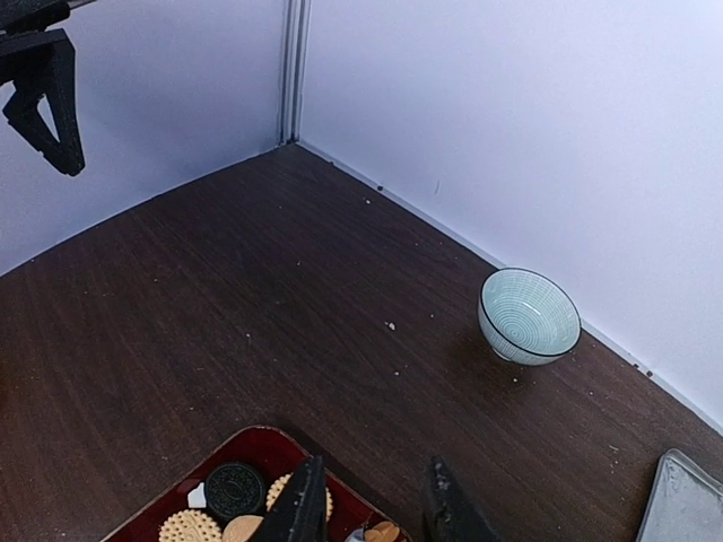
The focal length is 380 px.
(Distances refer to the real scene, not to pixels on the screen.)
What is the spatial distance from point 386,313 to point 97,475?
1.041ft

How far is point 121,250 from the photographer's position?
39.8 centimetres

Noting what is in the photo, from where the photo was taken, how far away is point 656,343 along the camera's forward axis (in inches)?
15.29

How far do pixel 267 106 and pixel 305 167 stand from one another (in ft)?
0.477

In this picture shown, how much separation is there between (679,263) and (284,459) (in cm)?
45.0

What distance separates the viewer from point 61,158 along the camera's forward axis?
0.173 metres

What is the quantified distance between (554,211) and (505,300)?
0.134m

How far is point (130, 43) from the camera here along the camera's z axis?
1.203ft

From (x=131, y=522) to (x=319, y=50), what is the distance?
0.645 meters

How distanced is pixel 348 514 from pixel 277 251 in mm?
295

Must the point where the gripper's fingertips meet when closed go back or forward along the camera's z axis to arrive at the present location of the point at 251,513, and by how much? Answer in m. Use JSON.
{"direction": "forward", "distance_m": 0.131}

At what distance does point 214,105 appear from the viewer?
52.7 cm

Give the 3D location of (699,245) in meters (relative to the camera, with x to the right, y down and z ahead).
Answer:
(0.364, -0.025, 0.310)

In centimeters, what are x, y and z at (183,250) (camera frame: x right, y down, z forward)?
(-21.6, -2.2, 41.5)

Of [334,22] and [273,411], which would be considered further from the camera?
[334,22]

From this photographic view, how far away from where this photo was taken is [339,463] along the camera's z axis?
27.7cm

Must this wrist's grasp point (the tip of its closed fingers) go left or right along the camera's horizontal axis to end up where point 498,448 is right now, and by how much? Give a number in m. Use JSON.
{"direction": "right", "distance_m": 0.115}

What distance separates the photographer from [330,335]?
366 millimetres

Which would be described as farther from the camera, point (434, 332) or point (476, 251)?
point (476, 251)

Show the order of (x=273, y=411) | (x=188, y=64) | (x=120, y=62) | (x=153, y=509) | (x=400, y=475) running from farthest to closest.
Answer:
(x=188, y=64) > (x=120, y=62) > (x=273, y=411) > (x=400, y=475) > (x=153, y=509)

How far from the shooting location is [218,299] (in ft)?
1.224

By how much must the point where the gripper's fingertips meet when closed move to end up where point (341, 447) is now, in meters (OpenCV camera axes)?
(-0.023, 0.091, 0.195)

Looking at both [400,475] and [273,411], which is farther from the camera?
[273,411]

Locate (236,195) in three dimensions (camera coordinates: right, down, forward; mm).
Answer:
(-181, -100, 503)

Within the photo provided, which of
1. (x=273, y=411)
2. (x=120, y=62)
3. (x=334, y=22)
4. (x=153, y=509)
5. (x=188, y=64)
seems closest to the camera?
(x=153, y=509)

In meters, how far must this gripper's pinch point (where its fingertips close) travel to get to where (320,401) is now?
0.234

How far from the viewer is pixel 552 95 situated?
363mm
